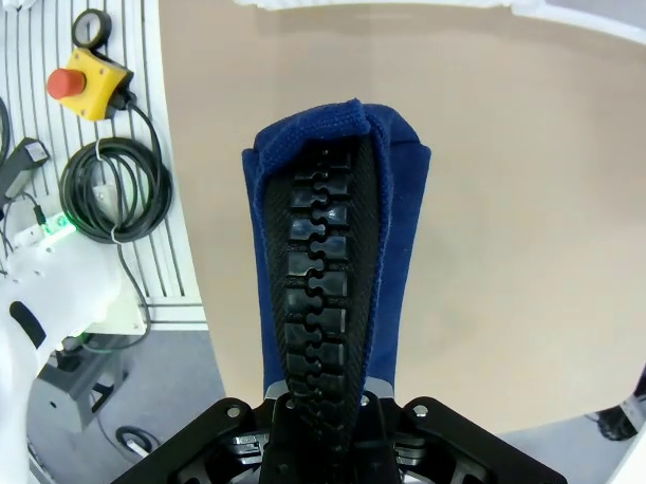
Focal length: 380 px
[INFO] the yellow emergency-stop box at (76, 86) minus the surface at (265, 28) depth: 2.8 in
[INFO] estimated 3D distance, the surface at (360, 285) to the surface at (369, 461): 1.6 in
[INFO] the pouch at (336, 265) distance from lens: 3.1 in
[INFO] the surface at (31, 448) observed depth: 78.2 in
[INFO] proximity winner the surface at (360, 285) vs the surface at (597, 478): the surface at (360, 285)
